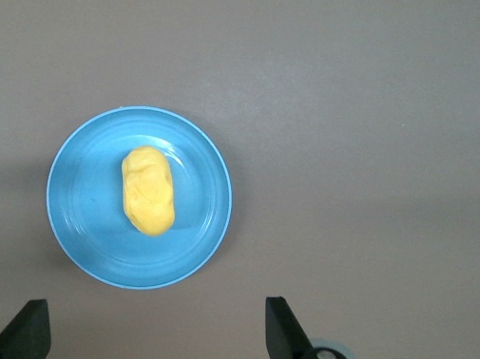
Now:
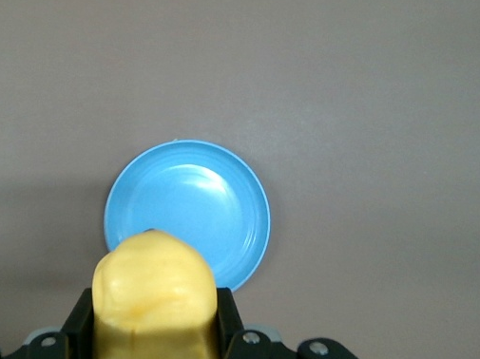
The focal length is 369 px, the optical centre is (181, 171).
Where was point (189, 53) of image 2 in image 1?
[129, 6]
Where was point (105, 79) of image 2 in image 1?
[34, 42]
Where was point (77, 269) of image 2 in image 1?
[24, 259]
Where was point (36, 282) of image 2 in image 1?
out of view
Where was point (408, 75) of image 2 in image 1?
[380, 15]
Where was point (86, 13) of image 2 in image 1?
out of view
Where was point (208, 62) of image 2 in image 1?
[151, 14]
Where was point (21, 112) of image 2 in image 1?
out of view
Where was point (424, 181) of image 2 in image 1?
[402, 136]
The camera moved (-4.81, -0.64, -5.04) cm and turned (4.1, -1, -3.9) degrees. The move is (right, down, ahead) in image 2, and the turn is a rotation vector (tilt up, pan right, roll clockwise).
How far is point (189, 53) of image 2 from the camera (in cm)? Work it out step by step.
In image 1: (129, 6)
Lens distortion: small
Corrected for the turn = (129, 6) rotated by (-4.1, 1, 3.9) degrees = (147, 34)
Shift in x = 147 - 189 = -42 px
Pixels from centre = 147 - 181 = -34 px
Depth = (focal length · move right - pixels from centre · move ahead) / shift = (369 · (-4.81) - (-34) · (-5.04)) / (-42) = (-1774.89 - 171.36) / (-42) = -1946.25 / (-42) = 46.3 cm
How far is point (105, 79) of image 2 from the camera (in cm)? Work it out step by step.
In image 1: (34, 42)
Lens distortion: small
Corrected for the turn = (34, 42) rotated by (-4.1, 1, 3.9) degrees = (53, 63)
Shift in x = 53 - 105 = -52 px
Pixels from centre = 53 - 181 = -128 px
Depth = (focal length · move right - pixels from centre · move ahead) / shift = (369 · (-4.81) - (-128) · (-5.04)) / (-52) = (-1774.89 - 645.12) / (-52) = -2420.01 / (-52) = 46.5 cm
